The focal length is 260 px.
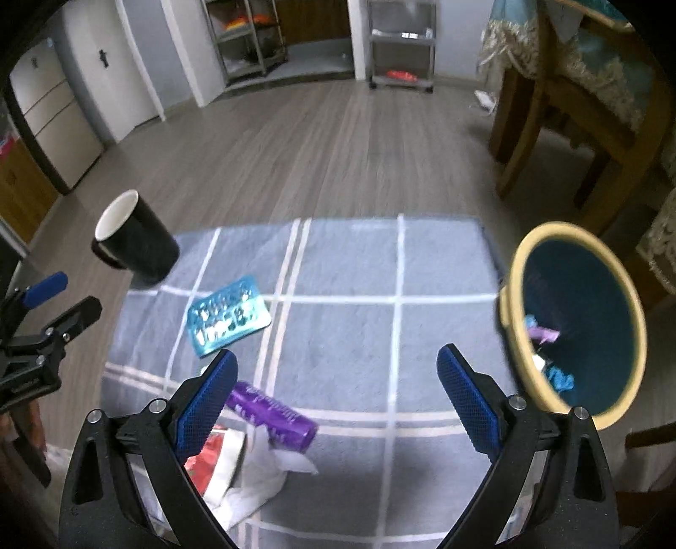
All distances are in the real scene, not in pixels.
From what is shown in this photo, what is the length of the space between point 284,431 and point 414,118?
111.4 centimetres

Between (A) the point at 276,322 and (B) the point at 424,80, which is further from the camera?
(B) the point at 424,80

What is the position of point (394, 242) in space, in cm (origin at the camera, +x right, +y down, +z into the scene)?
(6.5, -4.3, 29.7)

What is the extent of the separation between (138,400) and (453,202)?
77.5cm

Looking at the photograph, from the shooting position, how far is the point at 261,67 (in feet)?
4.77

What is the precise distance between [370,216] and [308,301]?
414mm

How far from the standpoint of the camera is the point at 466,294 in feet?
0.83

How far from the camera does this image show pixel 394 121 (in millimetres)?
882

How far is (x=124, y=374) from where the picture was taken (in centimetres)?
23.1

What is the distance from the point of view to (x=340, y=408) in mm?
216

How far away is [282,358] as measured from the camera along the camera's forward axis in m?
0.25

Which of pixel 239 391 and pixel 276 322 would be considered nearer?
pixel 239 391

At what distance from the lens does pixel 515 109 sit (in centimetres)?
52.7

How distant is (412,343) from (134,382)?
1.084ft

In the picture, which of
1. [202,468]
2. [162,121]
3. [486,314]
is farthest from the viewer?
[162,121]

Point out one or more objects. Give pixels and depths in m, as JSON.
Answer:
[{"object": "red wrapper", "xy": [212, 460], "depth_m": 0.176}, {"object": "yellow-rimmed bin", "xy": [513, 296], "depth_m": 0.211}, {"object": "grey checked cloth", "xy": [338, 263], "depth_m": 0.292}, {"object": "purple tube", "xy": [272, 415], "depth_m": 0.191}]

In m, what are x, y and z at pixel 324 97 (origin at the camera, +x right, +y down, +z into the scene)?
(-0.074, -0.918, 1.088)

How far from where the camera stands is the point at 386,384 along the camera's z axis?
22.1 cm
